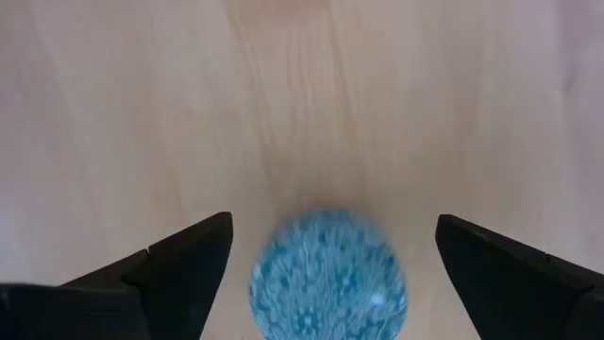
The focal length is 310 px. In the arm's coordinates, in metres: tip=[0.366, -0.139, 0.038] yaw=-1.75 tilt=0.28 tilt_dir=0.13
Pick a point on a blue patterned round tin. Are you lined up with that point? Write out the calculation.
Blue patterned round tin: pixel (328, 277)
Where the gripper would land: (333, 214)
Offset right in the picture ≈ -0.001 m
Offset up in the picture ≈ -0.021 m
Picture right, in the arm's axes = (cos(yaw), sin(yaw)) = (cos(-1.75), sin(-1.75)) = (-0.178, -0.984)
Picture up, in the arm's axes = (-sin(yaw), cos(yaw)) = (0.984, -0.178)
Move = offset right × picture right + offset up × picture up = -0.001 × (-0.178, -0.984) + (-0.021) × (0.984, -0.178) = (-0.020, 0.005) m
New position = tip + move = (0.366, -0.139) + (-0.020, 0.005) = (0.346, -0.134) m
Distance to move = √((-0.020)² + 0.005²) = 0.021 m
Lined up (within 0.02 m)? 0.021 ≥ 0.02, so no
